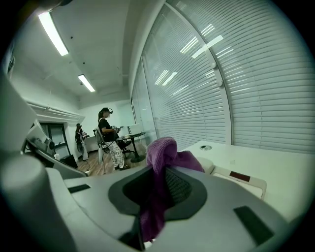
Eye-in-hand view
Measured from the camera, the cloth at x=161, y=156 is 0.09 m away.
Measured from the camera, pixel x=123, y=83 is 3.74 m away.
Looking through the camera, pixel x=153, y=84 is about 1.02 m away.
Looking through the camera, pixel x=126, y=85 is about 3.95 m away.
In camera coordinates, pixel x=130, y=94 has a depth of 3.57 m.
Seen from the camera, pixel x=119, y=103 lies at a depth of 3.85 m.
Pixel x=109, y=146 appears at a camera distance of 1.48 m.
